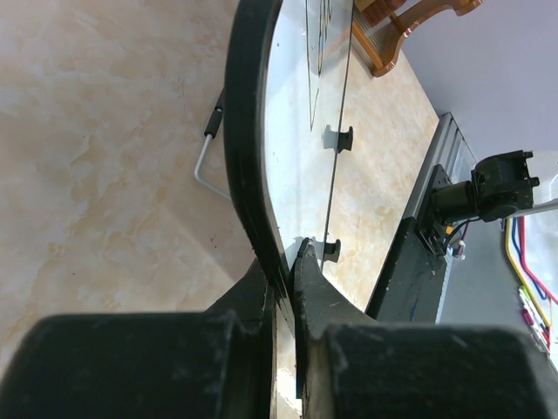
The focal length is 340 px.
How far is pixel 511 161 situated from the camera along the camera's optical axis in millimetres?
487

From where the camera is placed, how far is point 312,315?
75 millimetres

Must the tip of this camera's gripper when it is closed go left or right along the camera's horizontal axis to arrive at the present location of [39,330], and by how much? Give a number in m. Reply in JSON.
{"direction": "left", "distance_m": 0.026}

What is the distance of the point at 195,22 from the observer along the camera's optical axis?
32.9 centimetres

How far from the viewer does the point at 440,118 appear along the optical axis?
781 millimetres

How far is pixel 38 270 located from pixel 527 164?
0.584 metres

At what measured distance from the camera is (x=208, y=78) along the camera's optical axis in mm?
323

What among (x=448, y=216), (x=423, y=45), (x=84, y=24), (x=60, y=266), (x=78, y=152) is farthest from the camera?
(x=423, y=45)

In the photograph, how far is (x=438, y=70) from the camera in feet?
2.426

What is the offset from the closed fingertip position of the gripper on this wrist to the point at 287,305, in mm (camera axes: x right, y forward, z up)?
(0, -49, -9)

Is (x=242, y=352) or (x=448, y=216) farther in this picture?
(x=448, y=216)

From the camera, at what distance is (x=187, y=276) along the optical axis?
10.33 inches

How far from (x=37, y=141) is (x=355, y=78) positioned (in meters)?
0.439

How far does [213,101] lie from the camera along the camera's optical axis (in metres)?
0.321

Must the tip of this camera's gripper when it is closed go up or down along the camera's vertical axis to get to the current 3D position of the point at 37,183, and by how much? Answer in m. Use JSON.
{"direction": "up", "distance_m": 0.036}

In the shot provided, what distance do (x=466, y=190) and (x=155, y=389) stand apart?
0.588 meters

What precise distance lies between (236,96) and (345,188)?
379 millimetres

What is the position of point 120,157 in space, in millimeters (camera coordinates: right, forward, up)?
(-119, 249, 39)

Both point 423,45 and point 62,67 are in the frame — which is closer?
point 62,67

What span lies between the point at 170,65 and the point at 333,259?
24.8cm

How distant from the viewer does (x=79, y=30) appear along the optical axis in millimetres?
251

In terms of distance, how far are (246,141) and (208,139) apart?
0.247 meters

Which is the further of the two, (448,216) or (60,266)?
(448,216)

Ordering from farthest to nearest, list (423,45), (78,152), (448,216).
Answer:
(423,45) > (448,216) > (78,152)

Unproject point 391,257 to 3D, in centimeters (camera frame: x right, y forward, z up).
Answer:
(15.0, 47.6, -6.6)

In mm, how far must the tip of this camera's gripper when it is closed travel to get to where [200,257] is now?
143

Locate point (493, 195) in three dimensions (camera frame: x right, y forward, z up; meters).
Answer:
(0.305, 0.492, 0.022)
